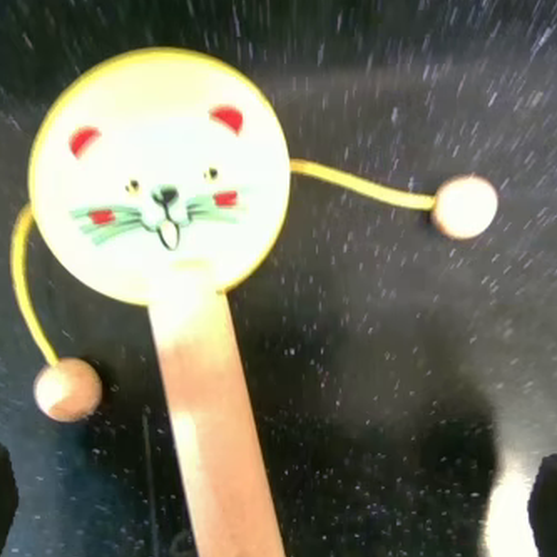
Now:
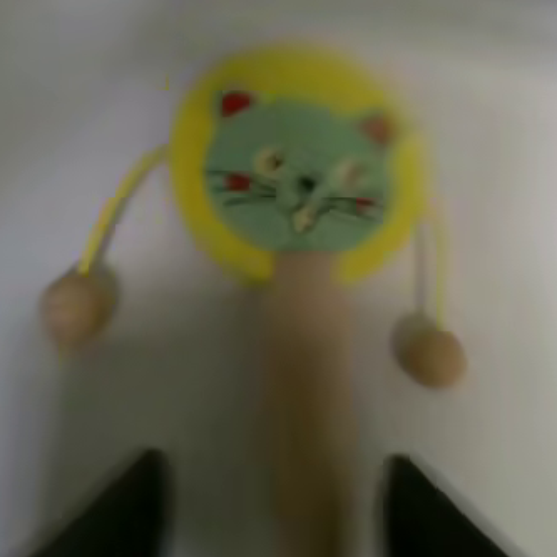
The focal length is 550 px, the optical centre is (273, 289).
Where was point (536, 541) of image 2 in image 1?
out of view
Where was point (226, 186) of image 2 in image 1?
moved
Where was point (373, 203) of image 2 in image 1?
moved
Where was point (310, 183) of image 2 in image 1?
moved
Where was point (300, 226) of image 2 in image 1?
moved
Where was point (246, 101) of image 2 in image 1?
moved
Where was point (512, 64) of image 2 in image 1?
out of view
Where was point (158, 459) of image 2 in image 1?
on the gripper
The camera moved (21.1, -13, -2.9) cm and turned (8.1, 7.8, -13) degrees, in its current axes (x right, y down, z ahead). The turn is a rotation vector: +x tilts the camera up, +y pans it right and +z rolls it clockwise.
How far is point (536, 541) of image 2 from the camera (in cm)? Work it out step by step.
Same point in image 1: out of view, so can't triangulate
Estimated depth: about 11.6 cm
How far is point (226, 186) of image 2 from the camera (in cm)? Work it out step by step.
Same point in image 1: it moved, so can't triangulate
Estimated depth: about 10.7 cm
